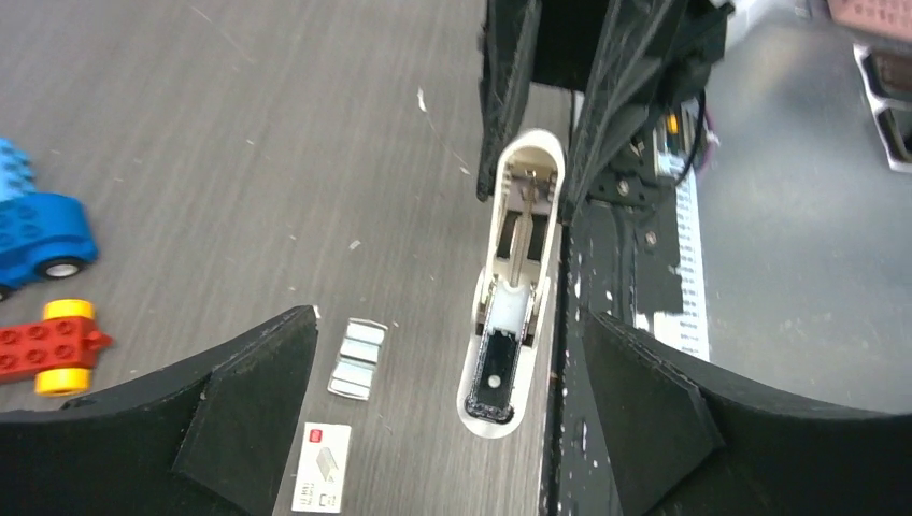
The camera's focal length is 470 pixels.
(1) Estimate how far the blue toy car seen at [38, 230] sits to the left or right of the gripper tips.
Solution: left 11.3 in
(2) What's the forward offset of the stapler seen at [508, 284] from the fingertips along the tool axis?
Solution: about 0.8 in
(3) Robot self-check: advance 6 in in gripper direction; still short of the staples seen at [358, 358]? True or false?
Solution: false
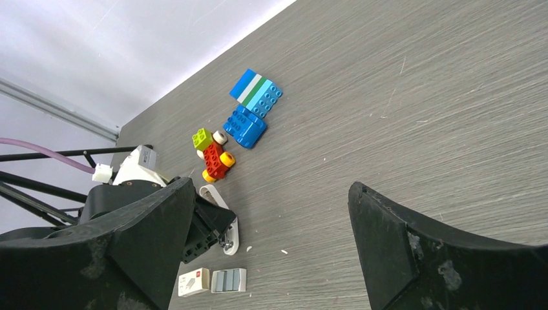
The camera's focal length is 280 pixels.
(4) Estimate how far the staples sits to the left or right of the gripper tips.
Solution: left 2.5 in
(5) What's the forward offset of the staples from the fingertips along the tool axis?
Solution: about 1.2 in
